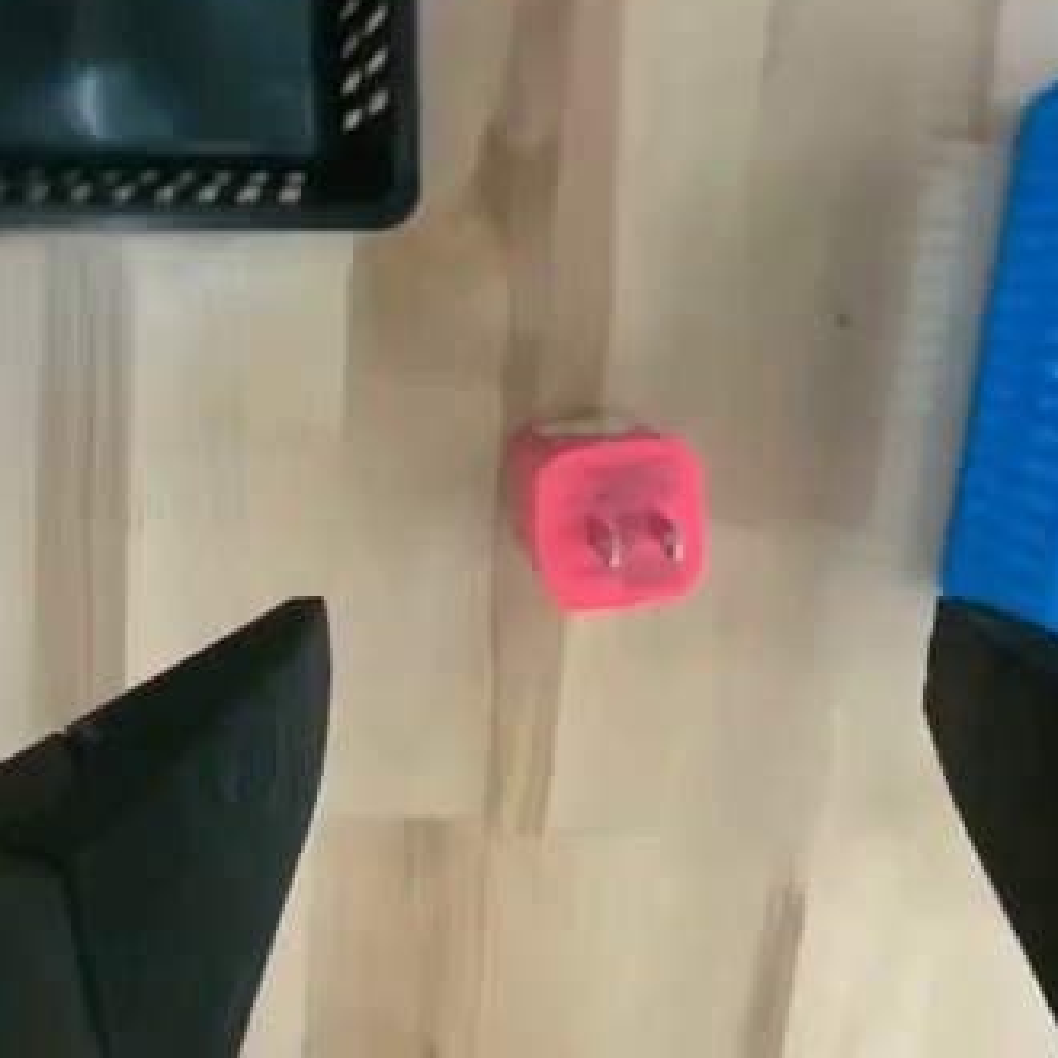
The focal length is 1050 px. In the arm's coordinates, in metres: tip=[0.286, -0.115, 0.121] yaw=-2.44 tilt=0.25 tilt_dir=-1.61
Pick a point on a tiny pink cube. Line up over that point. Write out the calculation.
Tiny pink cube: pixel (607, 514)
Where the gripper would land: (508, 469)
Gap right in the image ≈ 0.017 m
Gap up in the image ≈ -0.006 m
Image right, in the arm's axes = (cos(yaw), sin(yaw)) = (cos(-2.44), sin(-2.44)) = (-0.764, -0.645)
Image up, in the arm's axes = (-sin(yaw), cos(yaw)) = (0.645, -0.764)
Move = gap right × image right + gap up × image up = 0.017 × (-0.764, -0.645) + (-0.006) × (0.645, -0.764) = (-0.017, -0.006) m
New position = tip + move = (0.286, -0.115) + (-0.017, -0.006) = (0.269, -0.121) m
Distance to move = √((-0.017)² + (-0.006)²) = 0.018 m
Lined up to begin with (within 0.02 m)? 0.018 < 0.02, so yes
